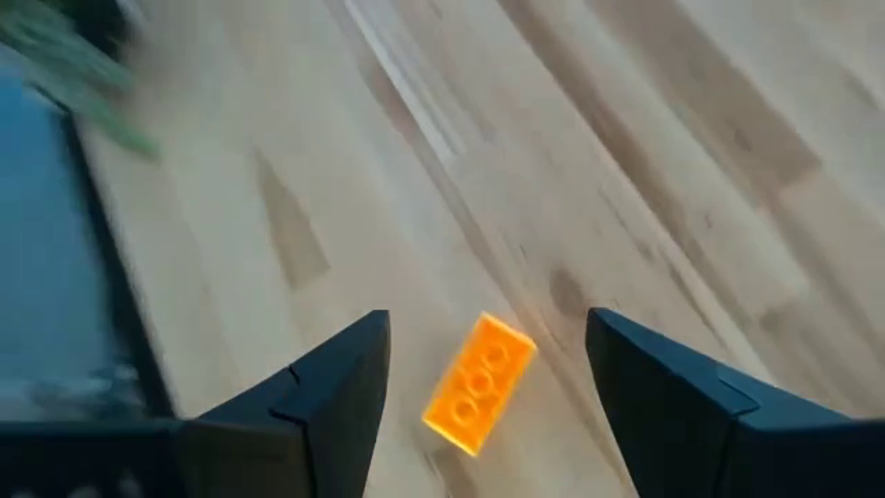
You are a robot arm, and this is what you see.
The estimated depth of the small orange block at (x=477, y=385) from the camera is 0.23 metres.
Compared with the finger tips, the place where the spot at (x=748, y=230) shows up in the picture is higher.
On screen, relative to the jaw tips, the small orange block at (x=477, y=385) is lower.
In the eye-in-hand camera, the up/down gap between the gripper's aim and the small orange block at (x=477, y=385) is 0.09 metres down.
